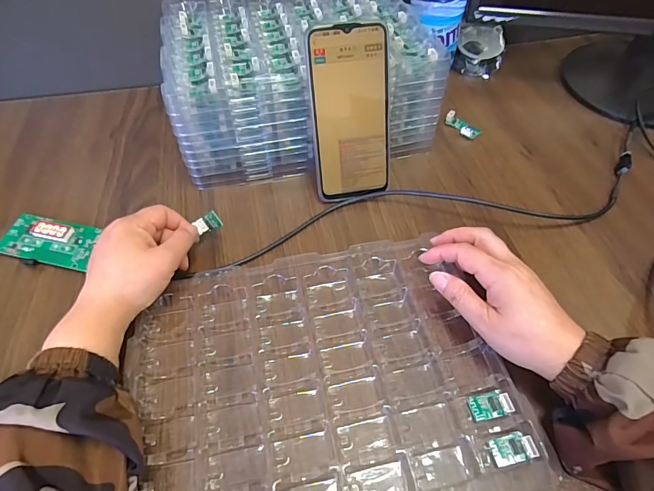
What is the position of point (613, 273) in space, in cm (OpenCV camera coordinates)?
(26.5, 2.6, 36.8)

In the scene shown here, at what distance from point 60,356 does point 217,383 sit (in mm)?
106

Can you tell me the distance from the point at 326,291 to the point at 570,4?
30.85 inches

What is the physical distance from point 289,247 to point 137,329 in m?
0.149

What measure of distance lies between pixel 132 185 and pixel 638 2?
87.3cm

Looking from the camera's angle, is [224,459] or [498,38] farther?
[498,38]

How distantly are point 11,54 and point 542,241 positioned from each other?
717 mm

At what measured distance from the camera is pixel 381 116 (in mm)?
386

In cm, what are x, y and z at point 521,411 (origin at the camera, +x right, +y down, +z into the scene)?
(13.6, 11.6, 27.8)

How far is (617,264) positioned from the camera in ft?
1.232

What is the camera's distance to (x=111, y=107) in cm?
51.9

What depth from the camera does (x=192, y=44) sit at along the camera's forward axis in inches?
16.73

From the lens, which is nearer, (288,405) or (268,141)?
(288,405)

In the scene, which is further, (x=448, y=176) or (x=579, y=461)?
(x=448, y=176)

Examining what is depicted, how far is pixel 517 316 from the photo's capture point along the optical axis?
0.277 m

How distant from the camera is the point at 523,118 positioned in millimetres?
508

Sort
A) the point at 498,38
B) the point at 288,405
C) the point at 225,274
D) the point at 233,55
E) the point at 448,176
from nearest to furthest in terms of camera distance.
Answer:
the point at 288,405 < the point at 225,274 < the point at 233,55 < the point at 448,176 < the point at 498,38

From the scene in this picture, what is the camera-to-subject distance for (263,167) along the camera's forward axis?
17.30 inches

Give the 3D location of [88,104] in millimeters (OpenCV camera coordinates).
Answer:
(-314, -185, 524)

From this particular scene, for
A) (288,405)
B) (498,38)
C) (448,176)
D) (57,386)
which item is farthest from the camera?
(498,38)

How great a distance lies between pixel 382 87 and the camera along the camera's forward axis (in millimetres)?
373

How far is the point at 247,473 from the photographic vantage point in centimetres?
26.8

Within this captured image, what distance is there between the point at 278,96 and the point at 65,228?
24.1 centimetres
